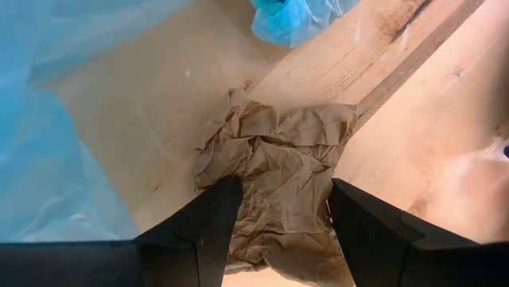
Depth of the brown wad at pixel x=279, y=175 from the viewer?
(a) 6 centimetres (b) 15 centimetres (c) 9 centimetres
(c) 9 centimetres

